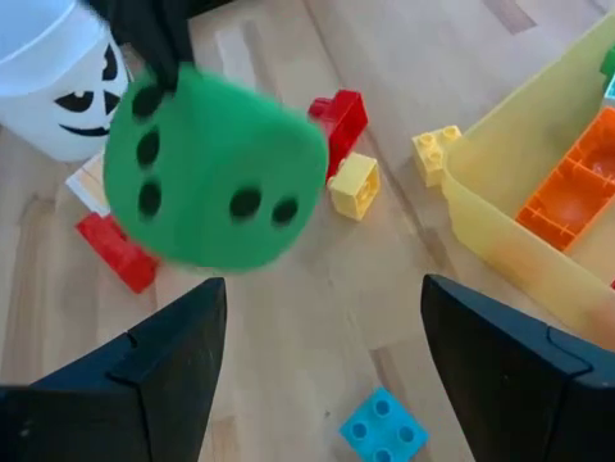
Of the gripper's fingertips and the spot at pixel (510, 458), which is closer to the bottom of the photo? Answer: The spot at pixel (510, 458).
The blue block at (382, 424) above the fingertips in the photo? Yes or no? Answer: No.
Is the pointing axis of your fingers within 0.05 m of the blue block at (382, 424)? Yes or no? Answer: No.
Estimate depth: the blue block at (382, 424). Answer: 0.207 m.
